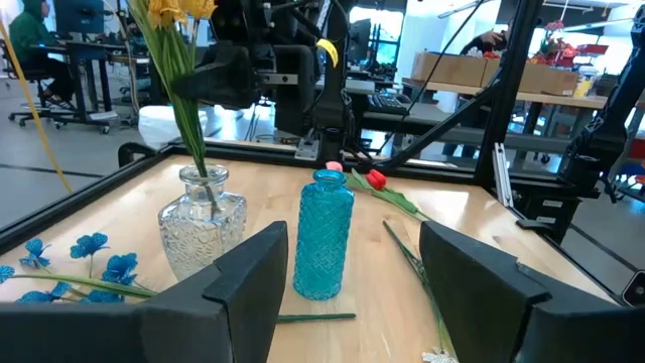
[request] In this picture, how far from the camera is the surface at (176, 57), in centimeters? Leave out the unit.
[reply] 23.6
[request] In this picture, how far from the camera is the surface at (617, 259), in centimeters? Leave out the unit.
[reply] 228.6
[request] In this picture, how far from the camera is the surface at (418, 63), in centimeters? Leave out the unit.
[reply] 225.0
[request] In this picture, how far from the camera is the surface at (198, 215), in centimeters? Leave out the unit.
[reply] 30.4
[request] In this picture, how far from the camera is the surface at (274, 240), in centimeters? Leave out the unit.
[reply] 8.8
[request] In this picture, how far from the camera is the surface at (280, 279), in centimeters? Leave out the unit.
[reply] 9.4
